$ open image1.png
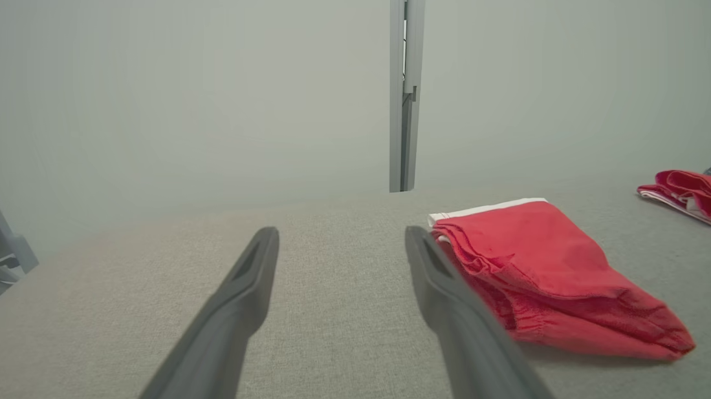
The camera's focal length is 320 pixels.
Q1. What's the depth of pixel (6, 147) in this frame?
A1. I'd estimate 59.1 cm.

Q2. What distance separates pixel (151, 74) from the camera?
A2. 60.2 cm, roughly.

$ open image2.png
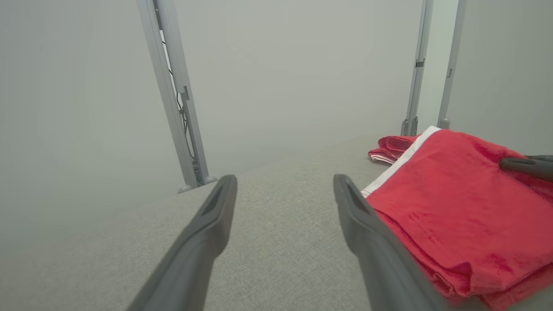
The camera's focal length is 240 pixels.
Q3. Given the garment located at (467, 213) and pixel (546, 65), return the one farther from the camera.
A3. Pixel (546, 65) is further away.

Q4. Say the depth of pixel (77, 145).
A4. Looks like 50.8 cm.

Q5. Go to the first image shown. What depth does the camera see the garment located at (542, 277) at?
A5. Roughly 21.8 cm.

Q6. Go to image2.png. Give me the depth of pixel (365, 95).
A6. 90.5 cm.

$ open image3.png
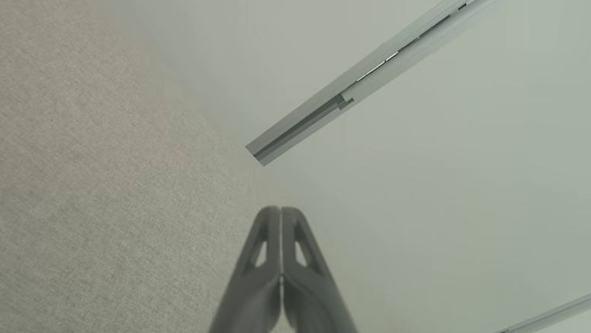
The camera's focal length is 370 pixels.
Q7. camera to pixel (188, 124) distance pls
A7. 37.5 cm from the camera.

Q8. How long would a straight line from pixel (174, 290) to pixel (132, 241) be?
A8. About 4.1 cm apart.

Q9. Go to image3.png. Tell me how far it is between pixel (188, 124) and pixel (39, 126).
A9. Straight line: 16.5 cm.

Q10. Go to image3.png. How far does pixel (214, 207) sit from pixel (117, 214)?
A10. 10.2 cm or so.

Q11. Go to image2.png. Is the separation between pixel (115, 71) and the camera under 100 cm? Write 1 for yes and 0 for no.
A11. 1

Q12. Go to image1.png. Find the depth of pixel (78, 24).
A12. Estimated at 53.9 cm.

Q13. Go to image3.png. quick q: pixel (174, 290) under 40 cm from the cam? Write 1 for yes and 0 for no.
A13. 1

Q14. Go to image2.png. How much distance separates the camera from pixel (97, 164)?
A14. 53.8 cm.

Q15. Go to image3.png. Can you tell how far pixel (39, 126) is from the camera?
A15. The depth is 21.7 cm.

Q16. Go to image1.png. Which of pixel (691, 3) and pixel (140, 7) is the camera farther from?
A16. Pixel (691, 3) is farther.

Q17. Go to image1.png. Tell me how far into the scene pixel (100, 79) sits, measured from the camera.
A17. Its depth is about 58.4 cm.

